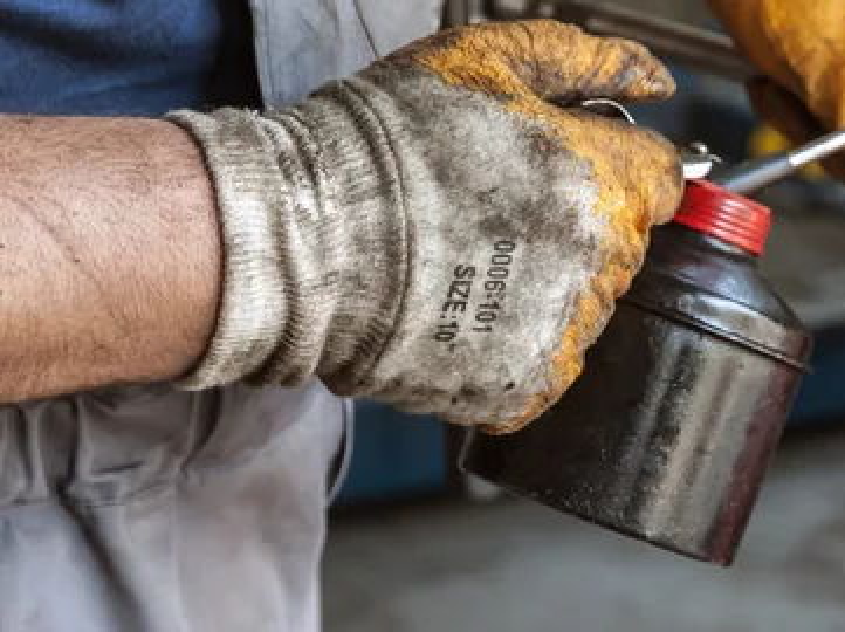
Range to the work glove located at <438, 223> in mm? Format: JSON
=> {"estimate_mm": 804}
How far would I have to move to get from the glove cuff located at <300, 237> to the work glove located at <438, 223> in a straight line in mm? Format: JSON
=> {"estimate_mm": 43}
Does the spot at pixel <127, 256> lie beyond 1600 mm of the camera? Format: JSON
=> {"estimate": false}
